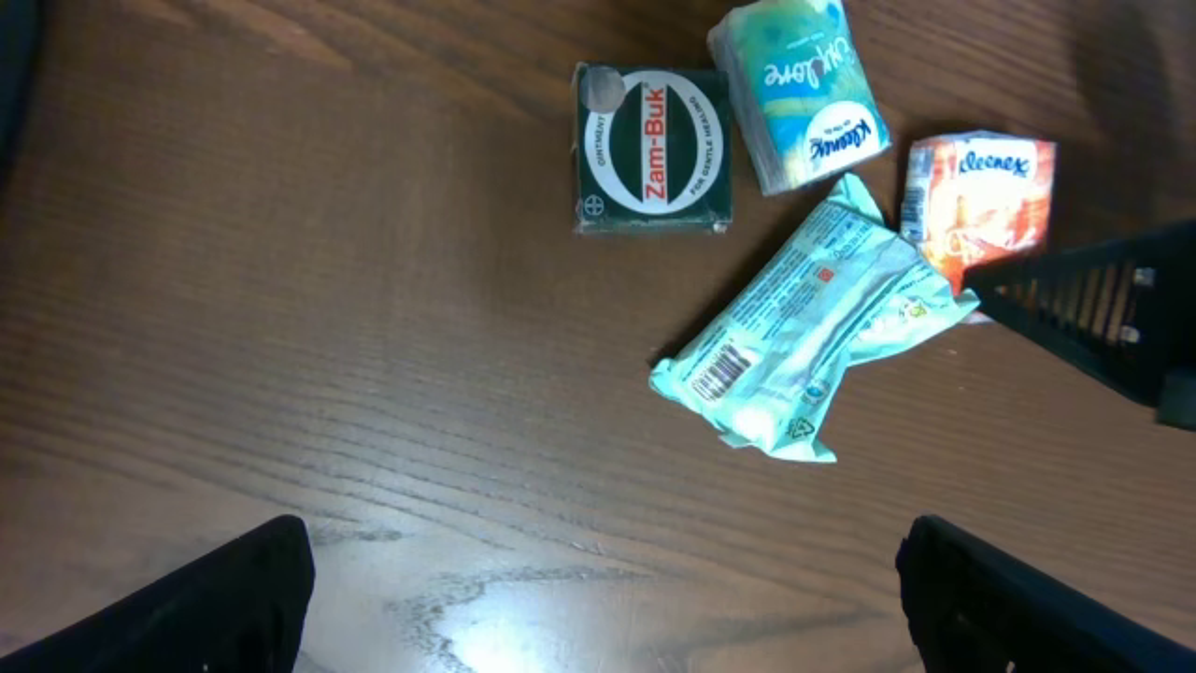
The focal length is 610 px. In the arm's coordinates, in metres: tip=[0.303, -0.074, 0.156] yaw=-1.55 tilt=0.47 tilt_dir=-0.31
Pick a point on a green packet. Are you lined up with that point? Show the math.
Green packet: at (654, 113)
Going straight down, the gripper lands at: (537, 412)
Offset right in the image ≈ 0.043 m
Offset up in the image ≈ 0.120 m
Image right, in the arm's axes = (cos(yaw), sin(yaw)) = (cos(-1.55), sin(-1.55)) = (0.021, -1.000)
Image up, in the arm's axes = (-sin(yaw), cos(yaw)) = (1.000, 0.021)
Move = offset right × image right + offset up × image up = 0.043 × (0.021, -1.000) + 0.120 × (1.000, 0.021) = (0.121, -0.040) m
Target = tip + move = (0.303, -0.074) + (0.121, -0.040) = (0.424, -0.114) m
Length of the move = √(0.121² + (-0.040)²) = 0.127 m
Lined up (within 0.02 m)? 0.127 ≥ 0.02, so no
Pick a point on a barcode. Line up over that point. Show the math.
Barcode: at (729, 367)
Going straight down, the gripper lands at: (537, 412)
Offset right in the image ≈ 0.074 m
Offset up in the image ≈ 0.020 m
Image right, in the arm's axes = (cos(yaw), sin(yaw)) = (cos(-1.55), sin(-1.55)) = (0.021, -1.000)
Image up, in the arm's axes = (-sin(yaw), cos(yaw)) = (1.000, 0.021)
Move = offset right × image right + offset up × image up = 0.074 × (0.021, -1.000) + 0.020 × (1.000, 0.021) = (0.022, -0.074) m
Target = tip + move = (0.303, -0.074) + (0.022, -0.074) = (0.325, -0.148) m
Length of the move = √(0.022² + (-0.074)²) = 0.077 m
Lined up already (within 0.02 m)? 0.077 ≥ 0.02, so no
